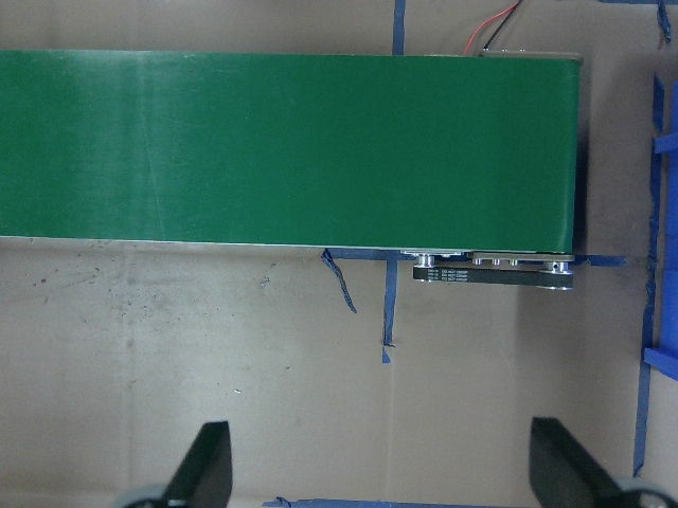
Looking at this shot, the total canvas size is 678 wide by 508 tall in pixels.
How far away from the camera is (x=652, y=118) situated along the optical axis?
17.62 inches

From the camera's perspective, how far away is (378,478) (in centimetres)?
47.0

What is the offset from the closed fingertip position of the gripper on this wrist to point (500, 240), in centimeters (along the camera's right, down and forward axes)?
(11.3, -6.8, 22.5)

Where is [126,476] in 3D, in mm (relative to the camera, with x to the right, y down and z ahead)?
(-208, 217, 477)

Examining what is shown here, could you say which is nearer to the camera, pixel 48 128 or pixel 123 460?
pixel 48 128

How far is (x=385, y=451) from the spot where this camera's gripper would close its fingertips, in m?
0.336

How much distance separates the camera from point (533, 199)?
38.4 centimetres

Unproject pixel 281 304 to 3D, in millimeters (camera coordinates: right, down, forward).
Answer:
(-57, 48, 466)

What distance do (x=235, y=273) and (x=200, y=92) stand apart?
0.165m

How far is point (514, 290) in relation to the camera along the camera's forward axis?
1.505ft

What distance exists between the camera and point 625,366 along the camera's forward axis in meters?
0.458

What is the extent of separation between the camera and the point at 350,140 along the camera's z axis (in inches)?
15.21

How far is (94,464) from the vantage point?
0.477m

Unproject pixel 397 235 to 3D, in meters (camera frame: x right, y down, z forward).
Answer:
(0.044, -0.015, 0.387)

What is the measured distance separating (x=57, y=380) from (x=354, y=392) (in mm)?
286

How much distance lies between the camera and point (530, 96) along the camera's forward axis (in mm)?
380

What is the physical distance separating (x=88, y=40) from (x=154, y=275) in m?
0.229

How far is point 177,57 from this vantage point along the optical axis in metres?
0.387

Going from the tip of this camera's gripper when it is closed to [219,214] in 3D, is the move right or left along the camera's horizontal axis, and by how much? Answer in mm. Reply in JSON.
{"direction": "left", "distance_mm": 108}

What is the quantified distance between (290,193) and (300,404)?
20.8 centimetres

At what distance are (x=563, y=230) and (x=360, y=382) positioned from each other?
22.5 cm

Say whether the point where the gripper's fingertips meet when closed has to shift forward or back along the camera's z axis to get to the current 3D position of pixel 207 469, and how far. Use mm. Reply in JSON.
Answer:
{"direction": "back", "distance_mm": 39}

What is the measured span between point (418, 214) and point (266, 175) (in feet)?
0.407

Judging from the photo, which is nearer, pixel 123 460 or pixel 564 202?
pixel 564 202
